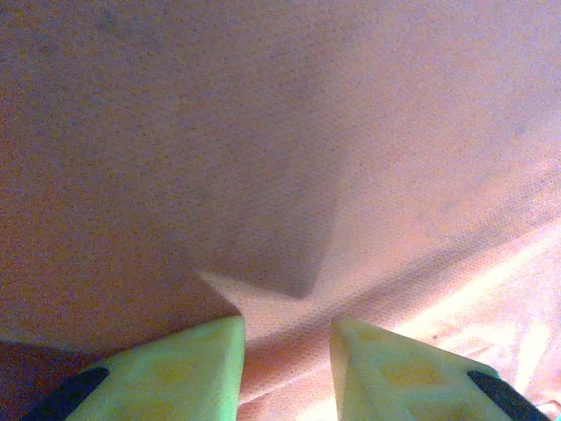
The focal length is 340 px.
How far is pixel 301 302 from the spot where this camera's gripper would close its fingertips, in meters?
0.011

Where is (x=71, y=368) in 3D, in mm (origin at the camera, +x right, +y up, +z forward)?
(-47, -36, 76)

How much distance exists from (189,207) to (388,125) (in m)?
0.051

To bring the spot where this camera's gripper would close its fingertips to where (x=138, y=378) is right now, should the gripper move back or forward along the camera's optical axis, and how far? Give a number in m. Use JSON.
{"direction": "back", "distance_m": 0.031}

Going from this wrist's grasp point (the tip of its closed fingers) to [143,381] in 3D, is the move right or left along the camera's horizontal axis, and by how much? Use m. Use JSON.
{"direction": "left", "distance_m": 0.026}

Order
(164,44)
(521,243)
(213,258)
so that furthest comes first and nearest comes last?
(521,243), (213,258), (164,44)

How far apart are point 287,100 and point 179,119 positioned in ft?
0.072

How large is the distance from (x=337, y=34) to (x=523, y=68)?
0.211 ft

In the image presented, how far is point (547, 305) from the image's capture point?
0.663 feet

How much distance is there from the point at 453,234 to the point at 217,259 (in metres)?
0.086

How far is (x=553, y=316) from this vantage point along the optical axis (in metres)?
0.217

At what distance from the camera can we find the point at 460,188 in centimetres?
10.9

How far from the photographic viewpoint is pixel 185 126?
63 mm

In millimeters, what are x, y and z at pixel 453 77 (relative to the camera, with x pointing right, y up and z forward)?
(44, 33, 86)

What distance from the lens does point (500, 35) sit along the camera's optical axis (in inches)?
3.37

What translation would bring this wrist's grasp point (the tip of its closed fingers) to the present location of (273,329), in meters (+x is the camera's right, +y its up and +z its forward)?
(-0.003, -0.001, 0.008)

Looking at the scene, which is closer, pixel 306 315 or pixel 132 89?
pixel 132 89

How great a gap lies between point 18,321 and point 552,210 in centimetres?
18.8

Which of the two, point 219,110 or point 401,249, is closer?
point 219,110

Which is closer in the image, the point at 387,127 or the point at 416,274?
the point at 387,127

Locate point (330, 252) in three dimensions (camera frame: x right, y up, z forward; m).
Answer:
(0.014, -0.012, 0.096)

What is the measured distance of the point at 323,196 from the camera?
8.5 centimetres

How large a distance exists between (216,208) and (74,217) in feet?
0.087

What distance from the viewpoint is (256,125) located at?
0.069m

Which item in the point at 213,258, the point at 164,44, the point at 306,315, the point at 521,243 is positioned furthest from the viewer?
the point at 521,243

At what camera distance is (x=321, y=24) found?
0.212 ft

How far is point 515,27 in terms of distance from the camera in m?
0.087
